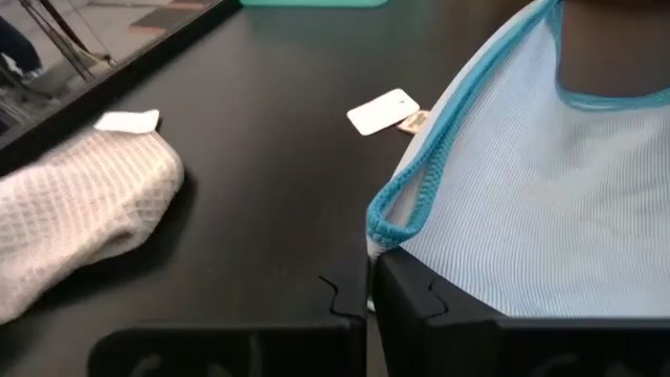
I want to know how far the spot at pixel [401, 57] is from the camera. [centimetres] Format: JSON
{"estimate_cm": 32.0}
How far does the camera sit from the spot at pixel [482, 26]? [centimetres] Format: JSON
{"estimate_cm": 32.6}
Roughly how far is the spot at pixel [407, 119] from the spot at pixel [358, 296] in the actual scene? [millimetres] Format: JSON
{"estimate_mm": 212}
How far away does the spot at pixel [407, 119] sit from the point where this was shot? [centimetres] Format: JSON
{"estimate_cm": 25.8}
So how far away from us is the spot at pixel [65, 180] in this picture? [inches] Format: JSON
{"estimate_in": 10.5}
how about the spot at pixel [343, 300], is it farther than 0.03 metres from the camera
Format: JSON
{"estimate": true}
